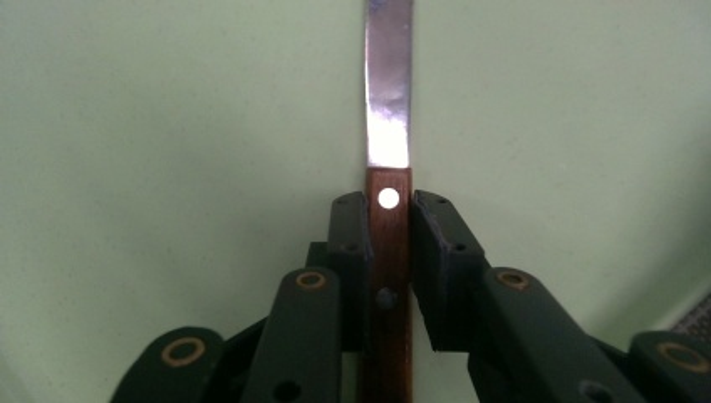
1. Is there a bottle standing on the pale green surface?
No, there isn't.
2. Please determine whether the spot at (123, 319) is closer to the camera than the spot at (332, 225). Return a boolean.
False
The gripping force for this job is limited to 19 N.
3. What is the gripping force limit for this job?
19 N
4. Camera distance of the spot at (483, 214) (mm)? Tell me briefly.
113 mm or so.
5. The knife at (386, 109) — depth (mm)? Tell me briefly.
I'd estimate 103 mm.
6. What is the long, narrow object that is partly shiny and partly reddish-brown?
It is a knife with a wooden handle.
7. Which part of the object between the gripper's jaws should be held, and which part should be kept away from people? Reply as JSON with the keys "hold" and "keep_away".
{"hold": "handle", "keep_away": "blade"}
